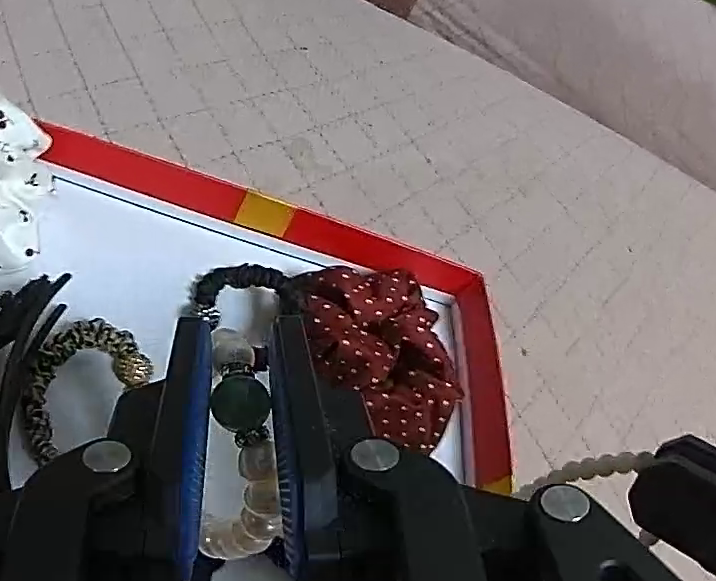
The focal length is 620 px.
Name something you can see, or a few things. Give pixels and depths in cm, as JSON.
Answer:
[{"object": "green bead", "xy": [240, 403], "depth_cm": 11.2}, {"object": "red-rimmed tray", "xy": [351, 235], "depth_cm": 29.9}]

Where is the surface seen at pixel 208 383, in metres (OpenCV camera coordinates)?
(-0.025, 0.017, 0.104)

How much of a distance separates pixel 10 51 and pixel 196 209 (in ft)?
0.487

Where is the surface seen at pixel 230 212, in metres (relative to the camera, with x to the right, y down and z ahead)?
(-0.059, -0.036, 0.281)

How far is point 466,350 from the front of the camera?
1.044ft

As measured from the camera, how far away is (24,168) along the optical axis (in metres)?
0.218

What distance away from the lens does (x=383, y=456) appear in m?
0.086

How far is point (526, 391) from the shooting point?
340 mm

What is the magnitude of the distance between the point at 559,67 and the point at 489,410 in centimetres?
42.3

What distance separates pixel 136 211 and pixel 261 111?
121mm

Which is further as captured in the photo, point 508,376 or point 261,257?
point 508,376

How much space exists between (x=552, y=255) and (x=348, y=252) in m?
0.181

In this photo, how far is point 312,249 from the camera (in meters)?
0.304

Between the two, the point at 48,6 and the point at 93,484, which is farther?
the point at 48,6

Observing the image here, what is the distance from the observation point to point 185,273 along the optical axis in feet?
0.874

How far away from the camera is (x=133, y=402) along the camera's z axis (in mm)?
96

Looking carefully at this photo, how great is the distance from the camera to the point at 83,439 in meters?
0.205

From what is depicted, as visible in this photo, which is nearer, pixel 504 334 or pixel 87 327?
pixel 87 327
